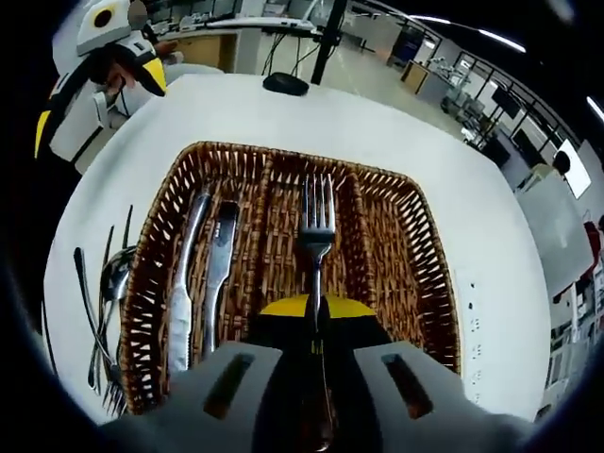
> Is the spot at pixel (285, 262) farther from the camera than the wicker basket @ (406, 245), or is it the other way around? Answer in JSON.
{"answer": "wicker basket @ (406, 245)"}
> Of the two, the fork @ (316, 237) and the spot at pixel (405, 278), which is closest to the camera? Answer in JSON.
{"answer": "fork @ (316, 237)"}
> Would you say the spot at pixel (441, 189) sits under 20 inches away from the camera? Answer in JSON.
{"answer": true}
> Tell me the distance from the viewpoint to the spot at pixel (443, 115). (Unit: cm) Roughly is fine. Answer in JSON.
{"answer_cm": 323}
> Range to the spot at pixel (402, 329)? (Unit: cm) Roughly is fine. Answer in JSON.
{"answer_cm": 15}
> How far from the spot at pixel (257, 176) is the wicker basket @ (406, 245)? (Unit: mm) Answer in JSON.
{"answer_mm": 179}
